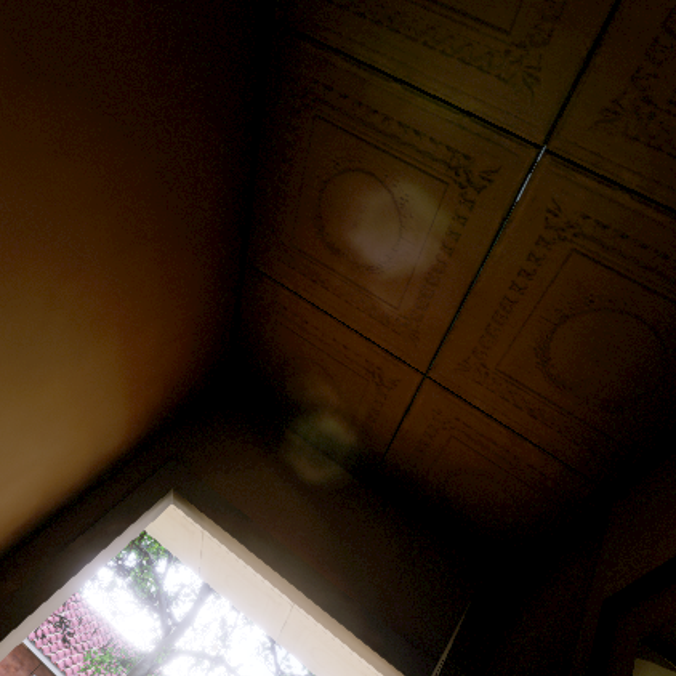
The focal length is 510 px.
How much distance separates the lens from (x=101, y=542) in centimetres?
225

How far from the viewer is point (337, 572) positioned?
2.38 meters

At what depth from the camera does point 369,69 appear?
1.66 m

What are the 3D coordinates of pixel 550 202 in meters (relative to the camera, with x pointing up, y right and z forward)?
(0.41, 0.64, 1.55)

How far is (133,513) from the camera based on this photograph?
2367 mm

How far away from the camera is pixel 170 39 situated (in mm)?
1477

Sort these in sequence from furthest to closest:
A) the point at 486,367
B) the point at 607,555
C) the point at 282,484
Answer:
the point at 282,484
the point at 486,367
the point at 607,555

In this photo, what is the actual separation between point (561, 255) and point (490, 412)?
2.39ft

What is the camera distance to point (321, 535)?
2.49m

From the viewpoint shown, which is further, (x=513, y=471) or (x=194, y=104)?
(x=513, y=471)

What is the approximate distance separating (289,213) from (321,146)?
13.2 inches

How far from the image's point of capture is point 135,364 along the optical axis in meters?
2.15

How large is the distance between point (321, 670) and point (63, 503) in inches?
136

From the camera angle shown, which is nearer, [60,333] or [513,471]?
[60,333]

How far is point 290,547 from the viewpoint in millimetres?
2421

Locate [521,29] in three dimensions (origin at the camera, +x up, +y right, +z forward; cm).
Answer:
(82, 49, 138)

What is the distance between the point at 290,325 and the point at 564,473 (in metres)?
1.37

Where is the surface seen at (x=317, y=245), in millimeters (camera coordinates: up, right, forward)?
(378, -79, 2142)

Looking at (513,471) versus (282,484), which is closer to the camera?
(513,471)

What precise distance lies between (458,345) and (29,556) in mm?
1981

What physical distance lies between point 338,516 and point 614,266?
1754 mm

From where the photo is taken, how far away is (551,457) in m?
2.00

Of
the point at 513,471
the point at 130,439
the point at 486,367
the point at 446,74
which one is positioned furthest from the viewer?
the point at 130,439
